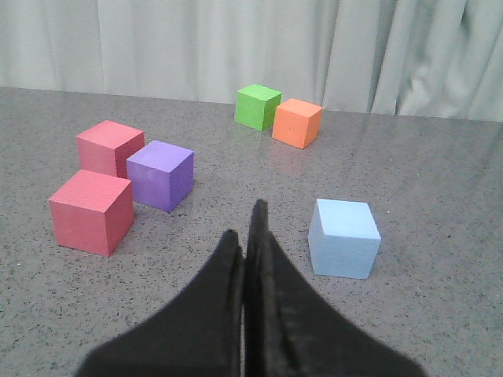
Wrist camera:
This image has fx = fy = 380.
Which way, right or left, is the wrong direction to pan the camera to centre the blue block located at (344, 239)?
left
If a bug swapped left and right in a detector, which object would it wrongly call the right one, the purple cube located at (161, 168) or the blue block located at (344, 239)?
the purple cube
